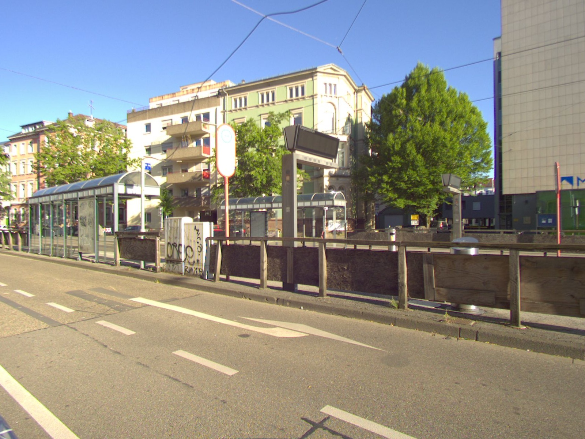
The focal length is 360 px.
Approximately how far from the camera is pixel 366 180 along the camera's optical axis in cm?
3320

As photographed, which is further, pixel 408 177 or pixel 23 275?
pixel 408 177

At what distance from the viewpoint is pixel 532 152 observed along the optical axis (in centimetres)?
3408

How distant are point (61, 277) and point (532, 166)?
3735cm

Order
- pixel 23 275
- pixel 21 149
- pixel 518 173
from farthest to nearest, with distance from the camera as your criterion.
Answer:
pixel 21 149 → pixel 518 173 → pixel 23 275

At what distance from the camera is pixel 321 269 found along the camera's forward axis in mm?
6473

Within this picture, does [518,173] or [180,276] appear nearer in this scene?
[180,276]

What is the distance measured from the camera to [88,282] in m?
8.93

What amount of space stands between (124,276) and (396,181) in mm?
24409

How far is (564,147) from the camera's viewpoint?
1289 inches

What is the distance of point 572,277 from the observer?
14.9 ft

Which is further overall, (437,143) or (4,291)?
(437,143)

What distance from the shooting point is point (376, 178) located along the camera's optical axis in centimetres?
3141

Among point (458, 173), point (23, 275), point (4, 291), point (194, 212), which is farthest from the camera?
point (194, 212)

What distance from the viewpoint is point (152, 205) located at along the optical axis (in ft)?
145

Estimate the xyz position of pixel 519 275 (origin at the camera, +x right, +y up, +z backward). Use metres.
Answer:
(2.79, -0.67, -4.75)

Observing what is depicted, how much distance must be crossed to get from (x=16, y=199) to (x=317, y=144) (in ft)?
222

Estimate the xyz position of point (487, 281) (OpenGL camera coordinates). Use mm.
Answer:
(2580, -794, -5059)

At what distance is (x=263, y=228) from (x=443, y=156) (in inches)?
618

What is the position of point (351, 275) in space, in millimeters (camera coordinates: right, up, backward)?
(987, -906, -6214)

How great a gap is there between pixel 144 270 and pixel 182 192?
34.1m

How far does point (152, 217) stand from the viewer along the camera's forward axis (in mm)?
44289

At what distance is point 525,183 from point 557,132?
4.71 m
